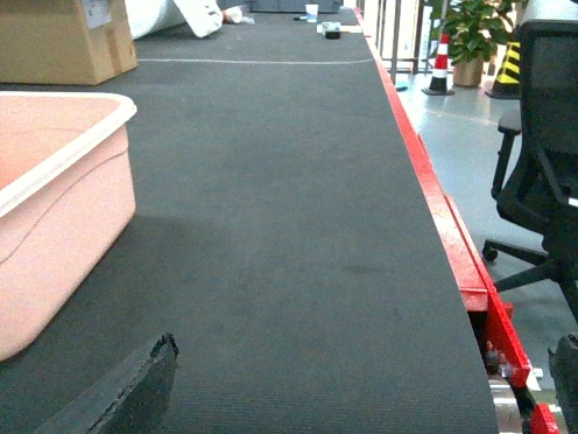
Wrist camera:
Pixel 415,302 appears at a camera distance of 44.3 centimetres.
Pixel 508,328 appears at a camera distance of 41.0 centimetres.
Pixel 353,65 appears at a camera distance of 148.5 centimetres.
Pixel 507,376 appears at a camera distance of 38.5 centimetres.
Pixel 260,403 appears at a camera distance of 35.8 centimetres.
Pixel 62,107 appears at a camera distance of 57.3 centimetres.
